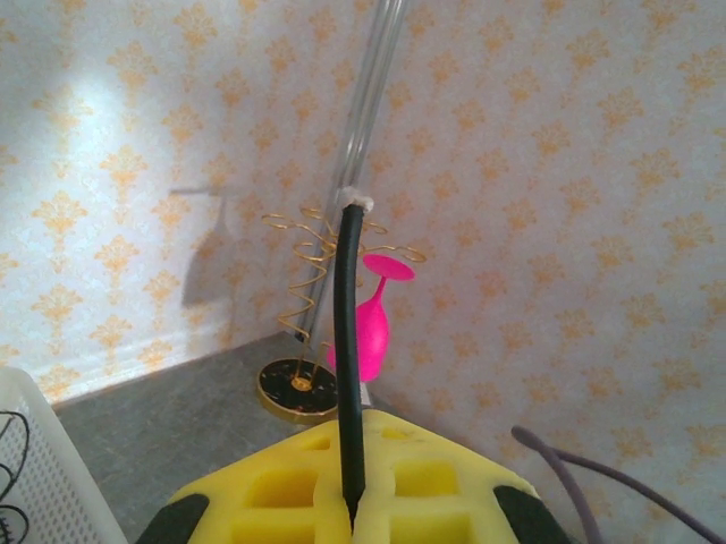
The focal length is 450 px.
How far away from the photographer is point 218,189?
0.688 m

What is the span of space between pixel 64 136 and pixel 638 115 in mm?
714

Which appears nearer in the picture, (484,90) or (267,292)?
(484,90)

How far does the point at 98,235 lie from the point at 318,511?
0.621 m

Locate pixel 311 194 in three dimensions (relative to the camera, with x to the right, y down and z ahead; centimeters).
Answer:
(-8.8, -15.0, 85.3)

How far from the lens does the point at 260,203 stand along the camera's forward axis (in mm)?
765

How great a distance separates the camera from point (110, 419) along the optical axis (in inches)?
24.69

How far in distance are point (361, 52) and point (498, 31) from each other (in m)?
0.235

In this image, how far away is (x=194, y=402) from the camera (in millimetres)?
702

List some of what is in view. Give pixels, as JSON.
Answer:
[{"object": "black cable", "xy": [349, 341]}]

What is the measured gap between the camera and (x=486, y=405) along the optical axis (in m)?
0.781

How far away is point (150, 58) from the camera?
531 mm

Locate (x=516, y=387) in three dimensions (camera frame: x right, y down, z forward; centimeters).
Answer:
(26.6, 19.1, 74.4)

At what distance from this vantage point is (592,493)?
0.690m

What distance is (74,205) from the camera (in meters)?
0.539

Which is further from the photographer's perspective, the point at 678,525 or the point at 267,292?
the point at 267,292

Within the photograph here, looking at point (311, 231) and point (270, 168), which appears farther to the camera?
point (311, 231)

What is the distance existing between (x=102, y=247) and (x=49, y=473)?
276 millimetres
